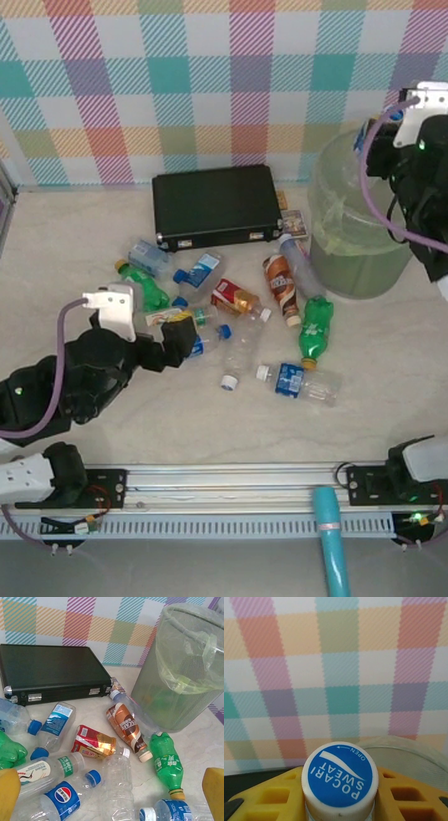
A string stretched from point column 327, row 703 to the blue-capped bottle @ column 339, row 782 would measure 0.434 m.
From the lens, the blue-capped bottle @ column 339, row 782 is about 0.071 m away.
Between point column 257, row 768 and point column 227, row 640, the one that lies farther from the camera is point column 257, row 768.
The distance from point column 267, row 621 to point column 227, row 640 is 0.107 m.
Between point column 267, row 621 and point column 327, row 703, the nearer to the camera turns out to be point column 267, row 621.
In camera coordinates, point column 437, row 616 has a depth of 0.378 m.
Point column 395, row 733 is at a depth of 0.554 m.
In this image, the depth of point column 325, row 615 is roughly 0.384 m.
